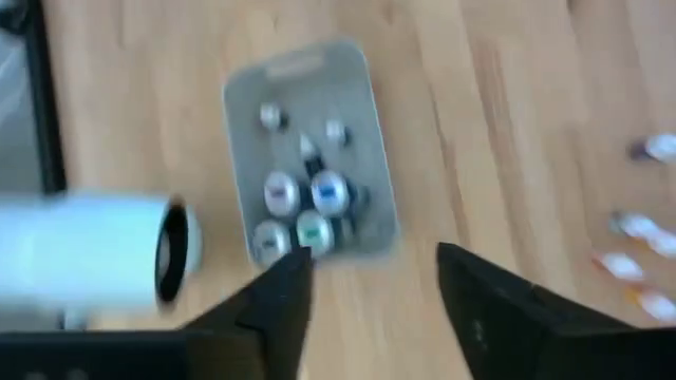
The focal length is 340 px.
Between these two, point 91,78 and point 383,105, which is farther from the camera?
point 91,78

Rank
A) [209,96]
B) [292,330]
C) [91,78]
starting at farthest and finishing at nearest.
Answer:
[91,78], [209,96], [292,330]

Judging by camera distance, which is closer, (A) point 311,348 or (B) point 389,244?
(B) point 389,244

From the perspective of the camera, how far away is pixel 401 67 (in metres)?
0.36

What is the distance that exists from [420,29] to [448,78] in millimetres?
61

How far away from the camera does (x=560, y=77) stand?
0.32 metres

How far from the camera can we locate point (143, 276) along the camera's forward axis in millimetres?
276

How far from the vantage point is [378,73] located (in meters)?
0.36

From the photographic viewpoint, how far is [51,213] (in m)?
0.28

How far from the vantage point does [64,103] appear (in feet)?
1.52

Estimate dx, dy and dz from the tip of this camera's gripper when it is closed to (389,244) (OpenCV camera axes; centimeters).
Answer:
(3.4, 2.5, 20.0)

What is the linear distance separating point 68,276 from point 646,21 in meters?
0.54

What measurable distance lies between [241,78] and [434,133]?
19.6 centimetres

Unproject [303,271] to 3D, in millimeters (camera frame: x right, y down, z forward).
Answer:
(-9, 20, 88)

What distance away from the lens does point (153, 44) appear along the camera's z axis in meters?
0.43

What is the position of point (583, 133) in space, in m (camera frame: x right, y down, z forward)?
(0.227, -0.058, 0.317)

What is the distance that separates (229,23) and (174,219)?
241 mm

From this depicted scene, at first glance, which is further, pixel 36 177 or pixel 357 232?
pixel 36 177

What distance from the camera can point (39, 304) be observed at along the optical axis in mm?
272

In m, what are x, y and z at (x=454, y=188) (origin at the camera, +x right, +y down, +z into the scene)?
(0.114, -0.007, 0.343)

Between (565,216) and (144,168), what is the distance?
0.48 meters

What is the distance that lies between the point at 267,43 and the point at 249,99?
91mm

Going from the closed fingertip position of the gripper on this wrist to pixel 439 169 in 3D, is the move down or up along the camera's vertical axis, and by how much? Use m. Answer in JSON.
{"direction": "up", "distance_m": 0.045}

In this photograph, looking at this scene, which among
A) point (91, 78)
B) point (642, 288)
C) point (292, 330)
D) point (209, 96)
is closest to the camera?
point (292, 330)

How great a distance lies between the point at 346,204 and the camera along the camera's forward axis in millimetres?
279

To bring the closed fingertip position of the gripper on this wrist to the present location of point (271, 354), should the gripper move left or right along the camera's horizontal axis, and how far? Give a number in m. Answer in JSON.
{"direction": "left", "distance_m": 0.023}

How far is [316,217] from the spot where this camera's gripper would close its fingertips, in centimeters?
17.2
